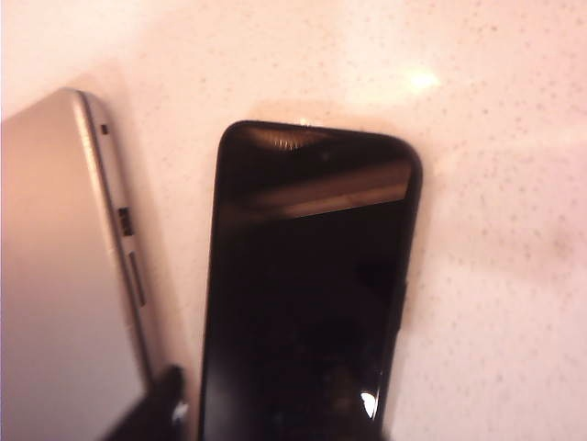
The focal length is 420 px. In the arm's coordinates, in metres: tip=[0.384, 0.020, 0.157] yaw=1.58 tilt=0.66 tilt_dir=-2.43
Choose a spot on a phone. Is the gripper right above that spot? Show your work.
Phone: at (306, 286)
Spot straight below the gripper: (349, 316)
Error right in the picture ≈ -0.016 m
Error up in the picture ≈ 0.009 m
Picture right, in the arm's axes = (cos(yaw), sin(yaw)) = (cos(1.58), sin(1.58)) = (-0.009, 1.000)
Picture up, in the arm's axes = (-sin(yaw), cos(yaw)) = (-1.000, -0.009)
Move = error right * picture right + error up * picture up = -0.016 * (-0.009, 1.000) + 0.009 * (-1.000, -0.009) = (-0.009, -0.016) m
Target = tip + move = (0.384, 0.020) + (-0.009, -0.016) = (0.375, 0.004) m
Length of the move = sqrt((-0.009)^2 + (-0.016)^2) = 0.018 m
Lined up (within 0.02 m)? 0.018 < 0.02, so yes
